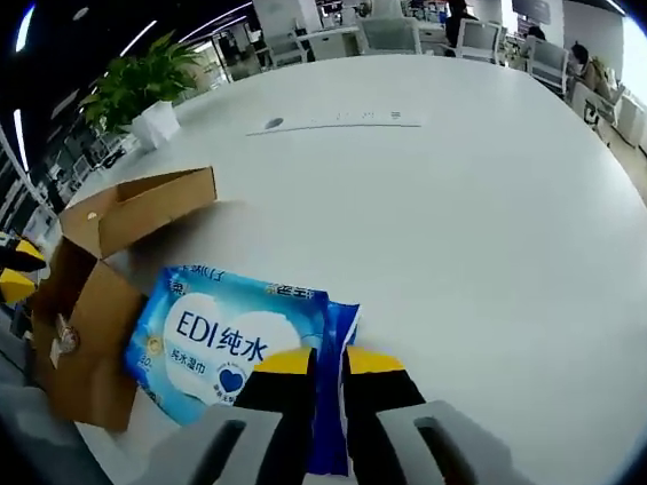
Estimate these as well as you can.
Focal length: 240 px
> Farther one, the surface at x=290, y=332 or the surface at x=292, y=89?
the surface at x=292, y=89
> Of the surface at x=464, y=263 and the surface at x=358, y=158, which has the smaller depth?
the surface at x=464, y=263
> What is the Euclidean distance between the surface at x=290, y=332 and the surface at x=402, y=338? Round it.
3 inches
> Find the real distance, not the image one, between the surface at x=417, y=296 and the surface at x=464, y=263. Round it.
2 inches
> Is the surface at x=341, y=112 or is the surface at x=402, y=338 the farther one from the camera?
the surface at x=341, y=112
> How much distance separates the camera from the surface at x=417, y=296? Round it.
6 inches
